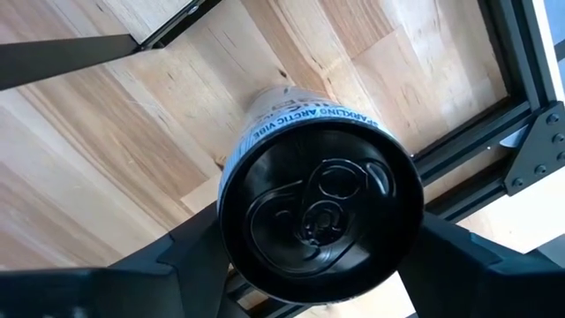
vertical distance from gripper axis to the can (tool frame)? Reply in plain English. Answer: Roughly 1.9 centimetres up.
